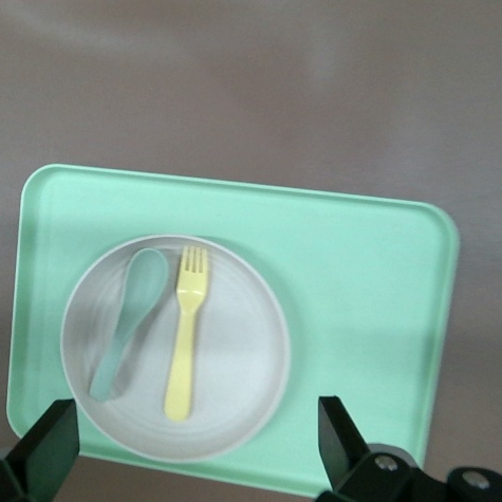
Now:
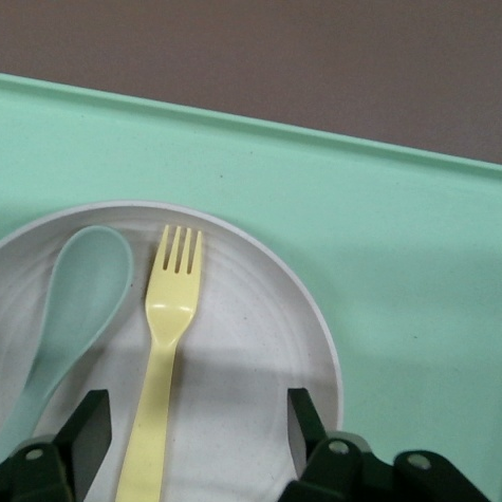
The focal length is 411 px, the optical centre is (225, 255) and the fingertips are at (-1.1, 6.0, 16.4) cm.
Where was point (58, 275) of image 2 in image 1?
[129, 276]
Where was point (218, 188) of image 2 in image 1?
[216, 222]
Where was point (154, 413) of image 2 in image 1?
[183, 351]
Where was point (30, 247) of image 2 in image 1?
[114, 260]
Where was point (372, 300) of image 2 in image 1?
[315, 286]
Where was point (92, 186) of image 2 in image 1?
[145, 225]
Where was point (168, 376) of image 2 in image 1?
[190, 330]
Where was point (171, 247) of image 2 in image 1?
[189, 258]
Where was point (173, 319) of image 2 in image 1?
[192, 299]
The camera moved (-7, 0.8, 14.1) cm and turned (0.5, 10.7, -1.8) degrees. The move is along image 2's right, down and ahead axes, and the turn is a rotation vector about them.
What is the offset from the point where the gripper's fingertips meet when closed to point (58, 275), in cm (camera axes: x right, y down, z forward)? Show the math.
In image 1: (129, 276)
Lens distortion: small
With the camera's turn undone = (129, 276) rotated by (-0.5, -10.7, 1.8) degrees = (43, 277)
Parallax in x = 43 - 58 = -15 px
Pixels from centre = 43 - 225 = -182 px
Depth = (focal length · move right - pixels from centre · move ahead) / parallax = (411 · (-7) - (-182) · 14.1) / (-15) = (-2877 - (-2566.2)) / (-15) = -310.8 / (-15) = 20.7 cm
Right of the camera = (x - centre x) · depth / focal length = (58 - 225) · 20.7 / 411 = -8.4 cm
Down from the camera = (y - centre y) · depth / focal length = (275 - 255) · 20.7 / 411 = 1.0 cm
From the fingertips = (right, down, depth) - fingertips = (-8.4, 1.0, 20.7) - (-1.1, 6.0, 16.4) = (-7.3, -5.0, 4.3) cm
If I closed now, would that point be between the fingertips? no
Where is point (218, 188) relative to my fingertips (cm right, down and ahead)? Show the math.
In image 1: (216, 222)
Lens distortion: small
With the camera's turn undone = (216, 222) rotated by (-0.5, -10.7, 1.8) degrees = (139, 223)
Parallax in x = 139 - 218 = -79 px
Pixels from centre = 139 - 225 = -86 px
Depth = (focal length · move right - pixels from centre · move ahead) / parallax = (411 · (-7) - (-86) · 14.1) / (-79) = (-2877 - (-1212.6)) / (-79) = -1664.4 / (-79) = 21.1 cm
Right of the camera = (x - centre x) · depth / focal length = (218 - 225) · 21.1 / 411 = -0.4 cm
Down from the camera = (y - centre y) · depth / focal length = (188 - 255) · 21.1 / 411 = -3.4 cm
From the fingertips = (right, down, depth) - fingertips = (-0.4, -3.4, 21.1) - (-1.1, 6.0, 16.4) = (0.7, -9.4, 4.7) cm
If I closed now, would that point be between the fingertips? no
